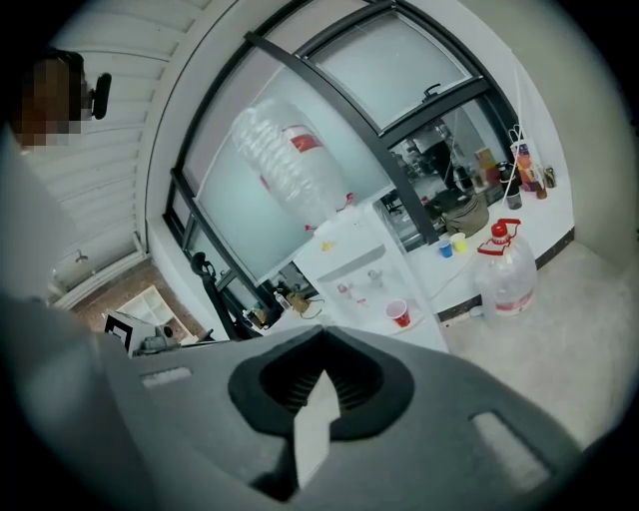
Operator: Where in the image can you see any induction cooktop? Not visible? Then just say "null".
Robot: null
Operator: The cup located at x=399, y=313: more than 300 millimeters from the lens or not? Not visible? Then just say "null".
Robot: yep
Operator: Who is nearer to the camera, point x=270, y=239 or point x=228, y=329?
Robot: point x=228, y=329
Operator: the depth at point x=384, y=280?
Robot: 456 millimeters
